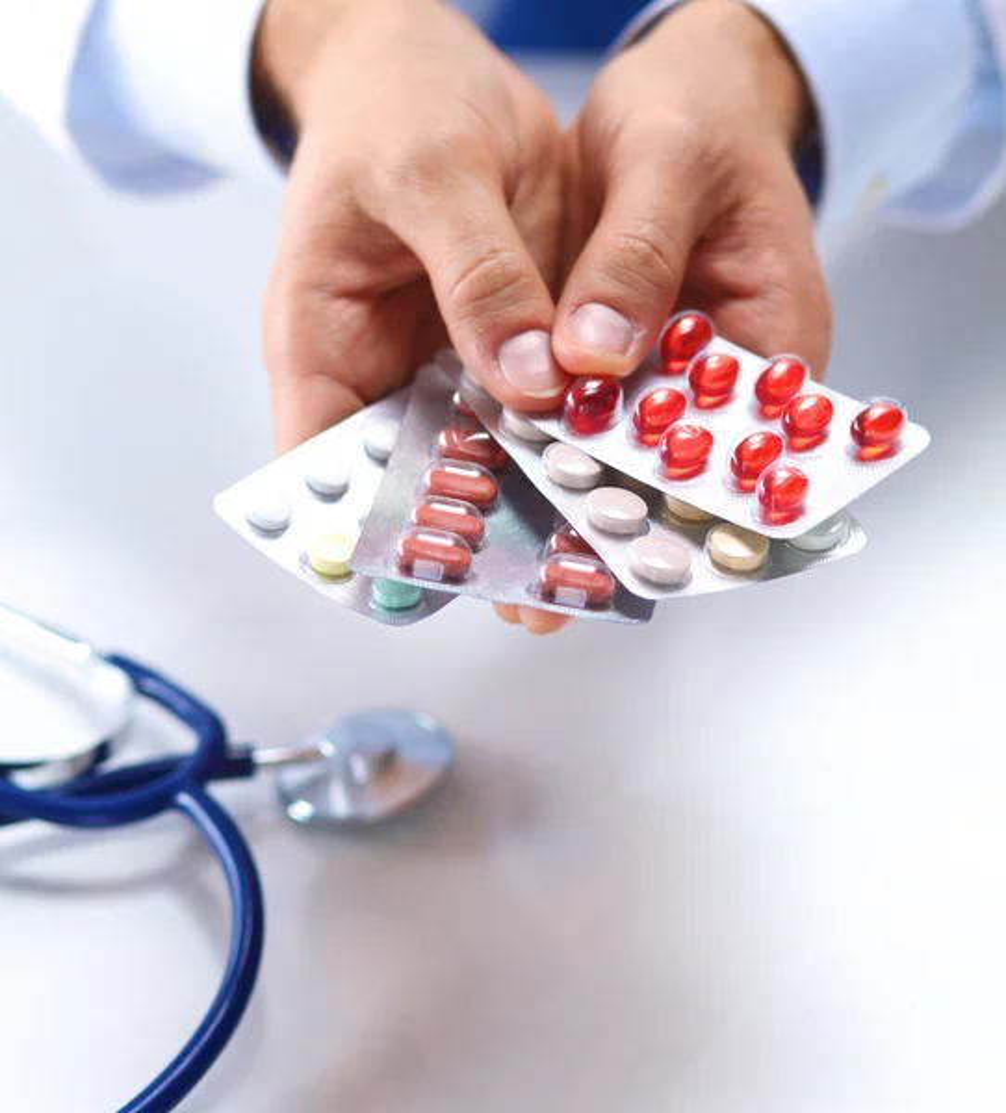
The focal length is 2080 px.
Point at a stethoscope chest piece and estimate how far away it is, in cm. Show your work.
Location: (368, 768)
Edges: (281, 802), (450, 737)
Apparent size = √((450 − 281)² + (802 − 737)²) = 181 px
Real size ≈ 4.2 cm
Depth = focal length × real size / apparent size = 2080 × 4.2 / 181 = 48.3 cm
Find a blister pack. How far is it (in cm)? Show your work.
Location: (737, 431)
Edges: (537, 416), (908, 460)
Apparent size = √((908 − 537)² + (460 − 416)²) = 374 px
Real size ≈ 8.4 cm
Depth = focal length × real size / apparent size = 2080 × 8.4 / 374 = 46.7 cm
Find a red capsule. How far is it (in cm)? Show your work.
Location: (576, 581)
Edges: (539, 574), (613, 588)
Apparent size = √((613 − 539)² + (588 − 574)²) = 75 px
Real size ≈ 1.6 cm
Depth = focal length × real size / apparent size = 2080 × 1.6 / 75 = 44.4 cm
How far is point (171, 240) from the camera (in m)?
0.701
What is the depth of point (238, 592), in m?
0.549
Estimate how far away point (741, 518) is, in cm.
44.9
